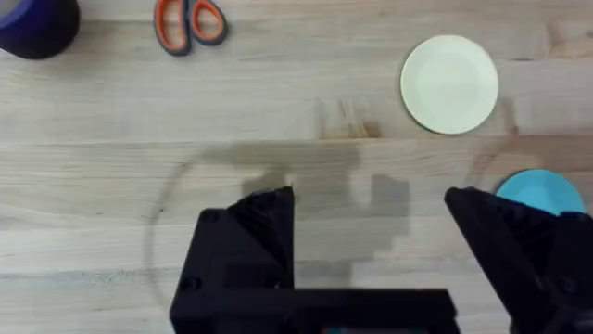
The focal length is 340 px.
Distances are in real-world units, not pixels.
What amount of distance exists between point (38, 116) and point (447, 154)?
462mm

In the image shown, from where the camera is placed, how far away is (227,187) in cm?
37.8

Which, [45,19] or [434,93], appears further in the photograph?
[434,93]

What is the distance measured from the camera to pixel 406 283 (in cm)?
38.8

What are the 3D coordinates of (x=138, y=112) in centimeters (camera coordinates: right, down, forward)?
(-17.3, -6.4, 37.5)

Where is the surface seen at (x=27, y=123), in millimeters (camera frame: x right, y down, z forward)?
(-291, -51, 368)

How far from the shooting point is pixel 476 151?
0.396 metres

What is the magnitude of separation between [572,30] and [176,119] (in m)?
0.481

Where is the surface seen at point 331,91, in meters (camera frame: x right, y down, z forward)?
(0.043, -0.091, 0.388)

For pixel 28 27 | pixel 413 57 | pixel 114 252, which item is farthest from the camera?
pixel 413 57

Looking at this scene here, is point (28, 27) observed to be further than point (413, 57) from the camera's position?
No

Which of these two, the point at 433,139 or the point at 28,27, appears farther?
the point at 433,139

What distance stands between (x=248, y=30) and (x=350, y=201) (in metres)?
0.228

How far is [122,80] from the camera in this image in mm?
376

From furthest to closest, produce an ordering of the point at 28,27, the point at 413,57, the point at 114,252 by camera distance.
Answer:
the point at 413,57
the point at 114,252
the point at 28,27

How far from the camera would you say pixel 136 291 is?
370 mm

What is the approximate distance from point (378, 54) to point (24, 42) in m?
0.369

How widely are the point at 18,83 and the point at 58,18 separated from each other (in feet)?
0.300

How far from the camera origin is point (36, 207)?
0.366 m

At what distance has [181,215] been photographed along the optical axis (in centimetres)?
37.4

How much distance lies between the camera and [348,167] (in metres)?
0.386

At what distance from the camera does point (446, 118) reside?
0.393m

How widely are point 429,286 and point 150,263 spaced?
1.037 feet
